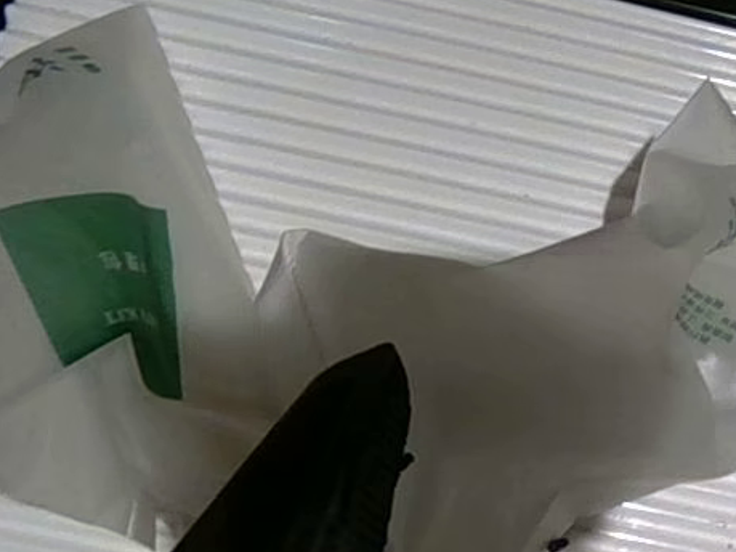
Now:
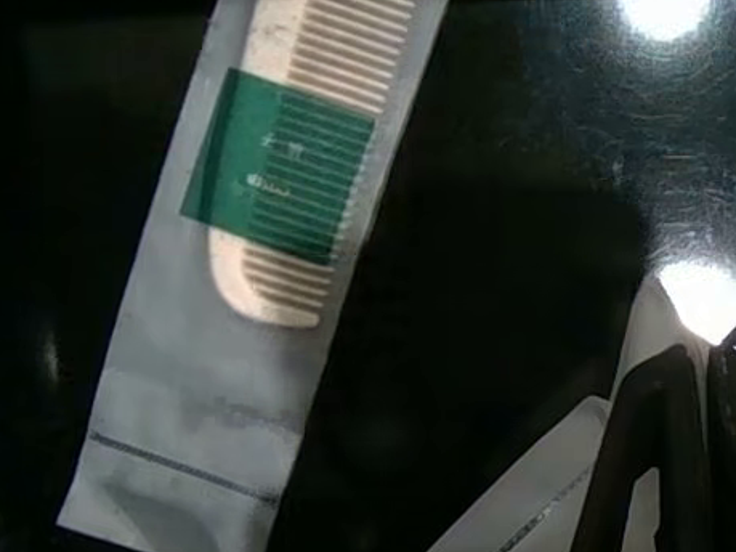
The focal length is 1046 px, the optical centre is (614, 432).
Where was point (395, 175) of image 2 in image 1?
out of view
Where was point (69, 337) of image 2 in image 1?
out of view
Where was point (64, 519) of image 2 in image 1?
out of view
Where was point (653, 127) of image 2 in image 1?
out of view
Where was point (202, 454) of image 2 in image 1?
out of view
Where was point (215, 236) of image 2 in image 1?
out of view
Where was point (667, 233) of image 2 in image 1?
out of view
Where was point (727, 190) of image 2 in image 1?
out of view
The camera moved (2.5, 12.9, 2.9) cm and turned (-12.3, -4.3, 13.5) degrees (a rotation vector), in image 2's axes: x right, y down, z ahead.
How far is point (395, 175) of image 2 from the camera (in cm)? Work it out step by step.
In image 1: out of view, so can't triangulate
Depth by eye ≈ 19.2 cm
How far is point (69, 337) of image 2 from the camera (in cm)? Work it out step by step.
In image 1: out of view, so can't triangulate
Depth by eye ≈ 19.5 cm
